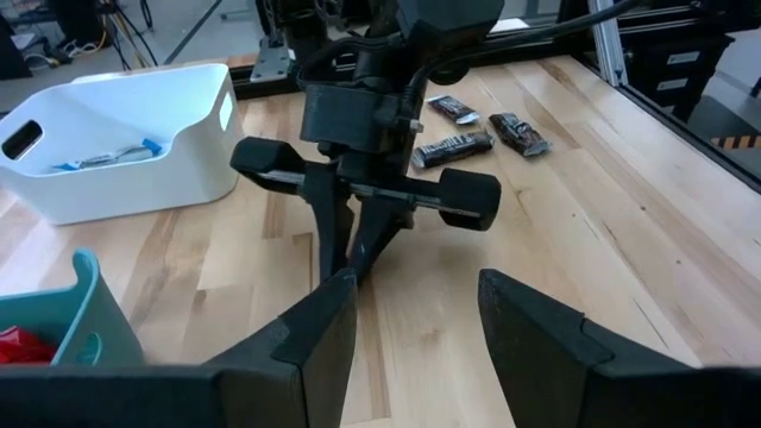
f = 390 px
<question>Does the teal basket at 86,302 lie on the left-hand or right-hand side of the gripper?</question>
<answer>Should be left.</answer>
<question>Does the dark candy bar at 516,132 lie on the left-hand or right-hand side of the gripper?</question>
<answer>Should be right.</answer>
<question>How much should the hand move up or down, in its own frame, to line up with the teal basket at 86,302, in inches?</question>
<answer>Move 1.8 inches down.</answer>
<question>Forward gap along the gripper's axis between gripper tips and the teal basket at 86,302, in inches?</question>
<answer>Still 2.3 inches.</answer>
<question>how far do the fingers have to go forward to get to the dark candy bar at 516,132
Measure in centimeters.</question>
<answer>28.9 centimeters or so.</answer>
